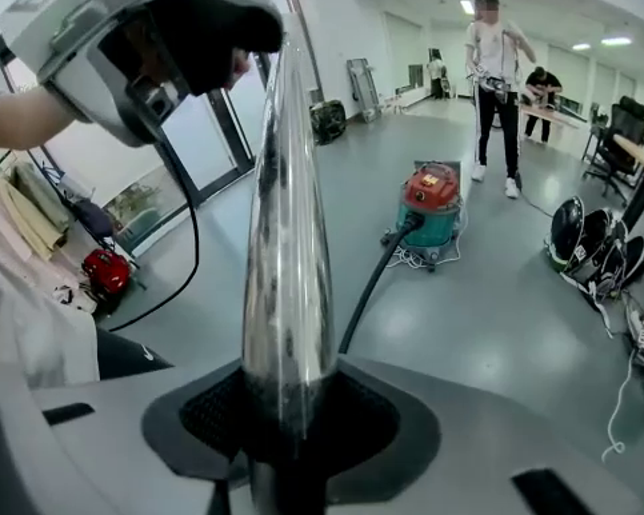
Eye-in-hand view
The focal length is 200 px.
The distance from the camera to the surface at [184, 363] is 0.89 m.
The distance from the camera to the surface at [174, 232] is 1.86 m.
The distance from the camera to the surface at [467, 367] is 0.72 m.
The distance from the camera to the surface at [422, 154] is 2.06 m.
The distance from the camera to the surface at [347, 78] is 2.72 m.
The distance from the camera to the surface at [351, 331] is 0.91 m.
